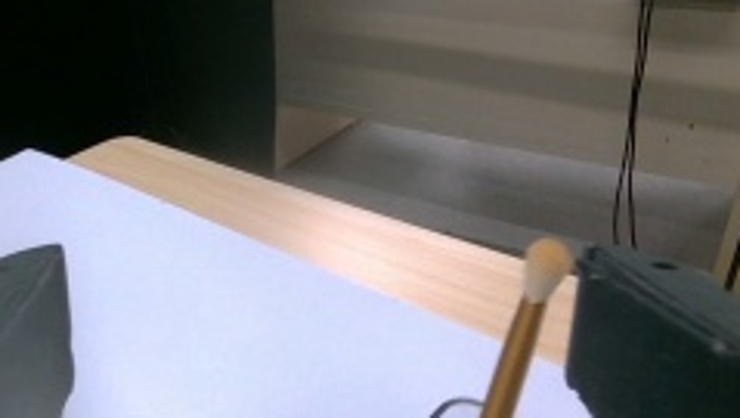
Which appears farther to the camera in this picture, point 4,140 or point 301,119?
point 301,119

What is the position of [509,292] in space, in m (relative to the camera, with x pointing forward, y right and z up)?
(0.409, 0.079, -0.049)

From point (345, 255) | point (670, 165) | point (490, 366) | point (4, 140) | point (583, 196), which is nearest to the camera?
point (490, 366)

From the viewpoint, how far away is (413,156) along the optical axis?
201.7 cm

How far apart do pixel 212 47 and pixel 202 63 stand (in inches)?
1.98

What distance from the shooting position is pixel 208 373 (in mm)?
322

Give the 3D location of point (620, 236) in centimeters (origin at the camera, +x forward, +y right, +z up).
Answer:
(155.7, 53.1, -6.3)

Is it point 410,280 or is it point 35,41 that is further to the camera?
point 35,41

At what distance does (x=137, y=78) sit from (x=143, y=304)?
130.3 cm

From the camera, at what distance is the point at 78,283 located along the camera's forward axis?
389 millimetres

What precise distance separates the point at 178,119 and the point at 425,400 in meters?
1.37

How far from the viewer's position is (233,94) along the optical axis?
4.646 ft

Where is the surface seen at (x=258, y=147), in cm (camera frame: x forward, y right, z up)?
(144.9, -24.4, 13.4)

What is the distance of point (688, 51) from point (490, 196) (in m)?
0.60

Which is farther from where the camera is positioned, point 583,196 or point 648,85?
point 583,196

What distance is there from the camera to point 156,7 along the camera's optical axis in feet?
4.71

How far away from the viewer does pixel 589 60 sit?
137.5cm

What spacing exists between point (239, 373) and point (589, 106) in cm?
122.6

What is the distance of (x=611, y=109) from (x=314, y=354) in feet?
3.92

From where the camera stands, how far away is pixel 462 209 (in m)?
1.75

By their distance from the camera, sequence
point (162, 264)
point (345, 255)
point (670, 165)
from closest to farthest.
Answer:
point (162, 264), point (345, 255), point (670, 165)

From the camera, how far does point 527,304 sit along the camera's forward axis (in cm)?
15.2

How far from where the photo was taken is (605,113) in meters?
1.41
